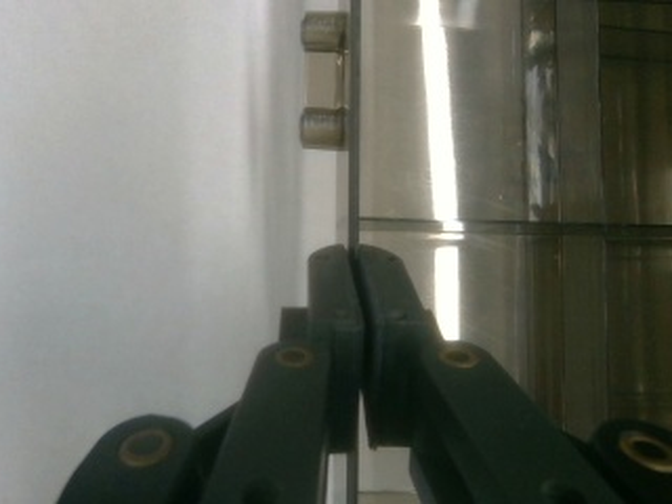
The photo places the spot at (158, 99) at a depth of 15.5 cm.
From the lens, the small metal fitting at (324, 78) is about 10.1 cm away.
The distance from the camera to the spot at (570, 299) is 17.3 cm.
Measured from the camera, the spot at (460, 269) is 17.1 cm away.
The distance between the lens and the spot at (603, 412) is 16.9 cm.
